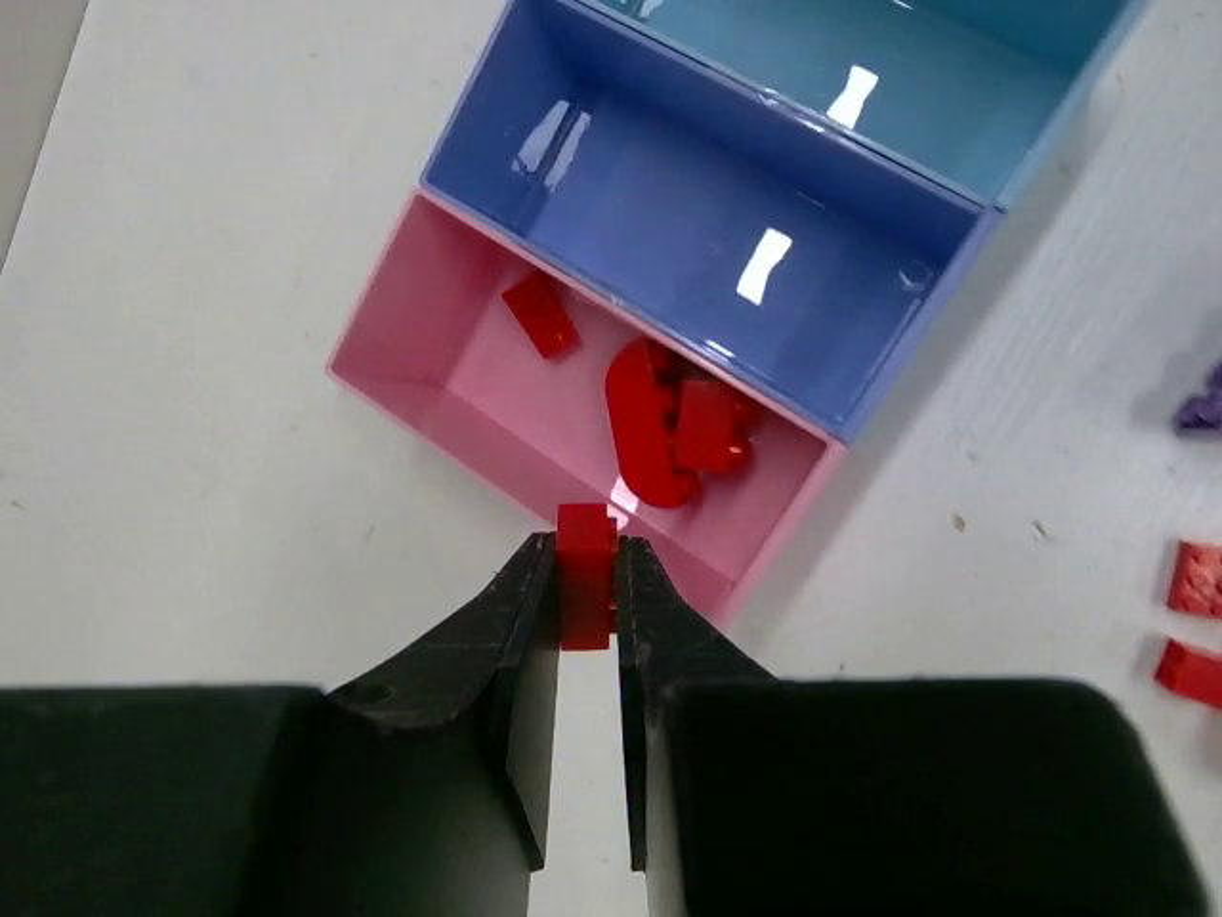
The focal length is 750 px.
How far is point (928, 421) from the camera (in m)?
0.275
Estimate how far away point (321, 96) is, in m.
0.341
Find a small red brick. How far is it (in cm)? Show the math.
Pixel: (539, 312)
Opposite edges: (521, 280), (570, 353)
Size in the image = sqrt((570 - 521)^2 + (353 - 280)^2) = 88 px
Actual size ≈ 3.5 cm
Depth = focal length * actual size / size in the image = 750 * 3.5 / 88 = 29.8 cm
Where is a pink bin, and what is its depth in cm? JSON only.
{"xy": [449, 365], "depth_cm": 32.2}
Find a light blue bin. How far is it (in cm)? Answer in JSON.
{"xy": [917, 79], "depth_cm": 26.6}
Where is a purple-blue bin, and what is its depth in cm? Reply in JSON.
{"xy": [707, 230], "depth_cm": 29.1}
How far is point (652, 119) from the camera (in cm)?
29.3
